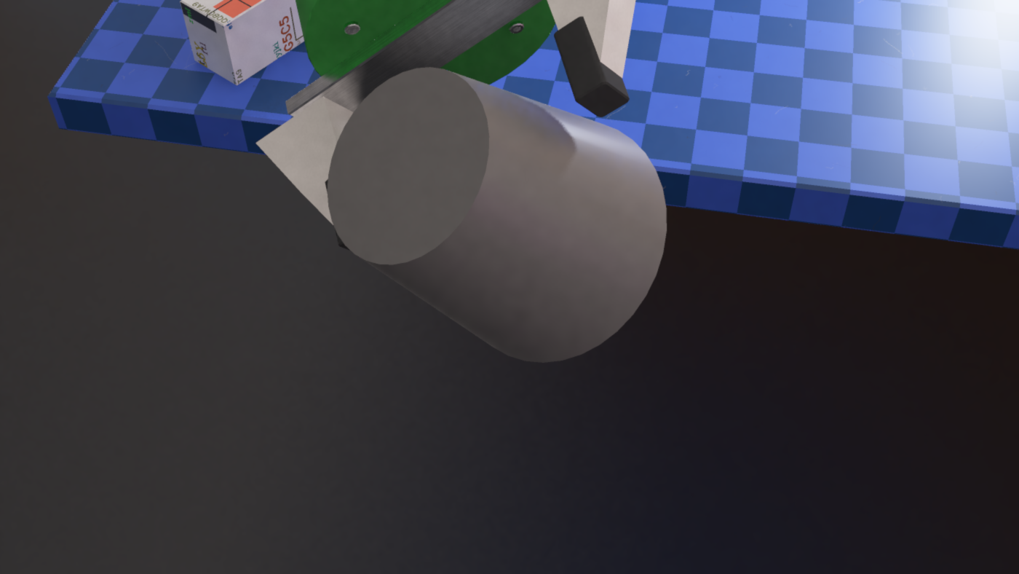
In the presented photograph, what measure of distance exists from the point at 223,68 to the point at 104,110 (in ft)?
0.254

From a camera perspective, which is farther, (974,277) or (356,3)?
(974,277)

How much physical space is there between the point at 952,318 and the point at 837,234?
218 mm

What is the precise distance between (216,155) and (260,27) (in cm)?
132.5

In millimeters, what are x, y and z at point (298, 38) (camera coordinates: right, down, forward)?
(-134, -158, 791)

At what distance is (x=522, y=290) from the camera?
0.351 meters

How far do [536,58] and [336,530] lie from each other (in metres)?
0.936

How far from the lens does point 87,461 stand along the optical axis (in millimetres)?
1644

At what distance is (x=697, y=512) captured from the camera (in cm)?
158.0

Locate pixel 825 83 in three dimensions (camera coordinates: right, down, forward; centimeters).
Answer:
(19.3, -12.5, 76.3)

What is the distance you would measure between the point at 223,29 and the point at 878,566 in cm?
111.9

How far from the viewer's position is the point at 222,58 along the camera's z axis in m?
0.760

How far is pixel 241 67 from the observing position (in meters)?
0.763

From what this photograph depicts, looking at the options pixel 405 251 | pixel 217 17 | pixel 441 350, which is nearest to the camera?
pixel 405 251

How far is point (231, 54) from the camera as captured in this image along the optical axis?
752 mm

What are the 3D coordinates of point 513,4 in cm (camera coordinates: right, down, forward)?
(0.1, -8.9, 39.0)

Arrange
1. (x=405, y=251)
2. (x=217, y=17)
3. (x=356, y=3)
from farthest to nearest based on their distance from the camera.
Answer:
(x=217, y=17) → (x=356, y=3) → (x=405, y=251)

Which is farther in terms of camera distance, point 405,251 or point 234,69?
point 234,69

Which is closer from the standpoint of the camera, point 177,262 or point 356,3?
point 356,3

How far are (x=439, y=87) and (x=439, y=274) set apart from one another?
0.168ft

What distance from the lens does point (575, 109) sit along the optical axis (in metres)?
0.750

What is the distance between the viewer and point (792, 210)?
718mm

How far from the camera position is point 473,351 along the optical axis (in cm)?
176.0
